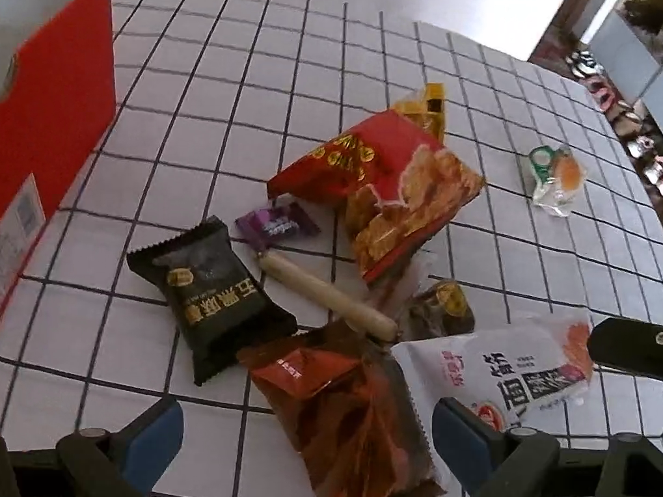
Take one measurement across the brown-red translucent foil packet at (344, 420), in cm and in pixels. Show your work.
Real size ≈ 5.2 cm
Edge pixels: (293, 447), (407, 388)
Apparent size = √((407 − 293)² + (447 − 388)²) = 128 px
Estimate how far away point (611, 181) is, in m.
0.391
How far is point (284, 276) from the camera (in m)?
0.250
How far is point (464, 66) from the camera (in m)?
0.418
